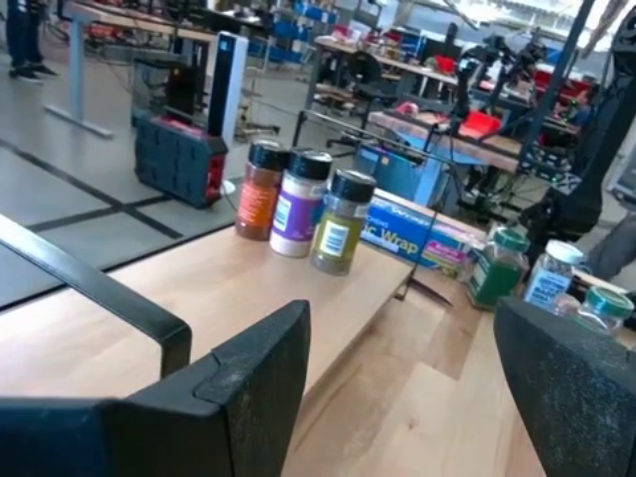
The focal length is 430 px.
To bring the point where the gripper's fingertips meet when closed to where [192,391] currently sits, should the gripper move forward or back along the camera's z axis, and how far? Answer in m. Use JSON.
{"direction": "back", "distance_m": 0.045}

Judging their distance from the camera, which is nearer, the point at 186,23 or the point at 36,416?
the point at 36,416

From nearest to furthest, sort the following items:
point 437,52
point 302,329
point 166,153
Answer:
1. point 302,329
2. point 166,153
3. point 437,52

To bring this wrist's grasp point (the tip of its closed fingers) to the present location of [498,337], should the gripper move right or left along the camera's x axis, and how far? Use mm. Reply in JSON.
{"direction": "right", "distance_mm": 23}

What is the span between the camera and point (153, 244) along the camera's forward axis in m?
2.073

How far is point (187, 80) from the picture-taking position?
11.734 ft

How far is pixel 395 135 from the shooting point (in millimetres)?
2217

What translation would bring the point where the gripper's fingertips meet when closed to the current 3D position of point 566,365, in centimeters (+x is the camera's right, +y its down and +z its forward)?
(2.3, 0.2, -3.8)

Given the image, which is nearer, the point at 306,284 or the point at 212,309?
the point at 212,309

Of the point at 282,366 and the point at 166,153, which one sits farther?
the point at 166,153

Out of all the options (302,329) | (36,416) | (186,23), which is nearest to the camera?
(36,416)

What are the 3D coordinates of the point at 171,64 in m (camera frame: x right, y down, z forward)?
(-1.155, -1.386, 3.538)

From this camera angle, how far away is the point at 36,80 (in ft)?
13.128

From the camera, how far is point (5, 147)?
2.676m

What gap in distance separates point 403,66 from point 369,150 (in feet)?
5.139

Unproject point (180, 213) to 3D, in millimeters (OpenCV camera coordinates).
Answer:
(-740, -133, 2420)

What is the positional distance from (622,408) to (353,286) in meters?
0.390

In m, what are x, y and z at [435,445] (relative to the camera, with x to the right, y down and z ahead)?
(0.095, 0.168, 0.337)

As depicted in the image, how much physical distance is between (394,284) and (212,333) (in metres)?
0.216

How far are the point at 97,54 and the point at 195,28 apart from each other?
102.2cm

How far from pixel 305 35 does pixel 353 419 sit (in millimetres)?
4620

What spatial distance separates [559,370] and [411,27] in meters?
4.562

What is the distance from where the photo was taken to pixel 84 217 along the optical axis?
7.086 feet

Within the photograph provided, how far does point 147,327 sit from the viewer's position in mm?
127

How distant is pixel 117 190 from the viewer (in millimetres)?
2514

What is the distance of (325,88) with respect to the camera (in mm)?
4145

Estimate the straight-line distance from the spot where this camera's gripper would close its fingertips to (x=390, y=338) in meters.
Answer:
0.362
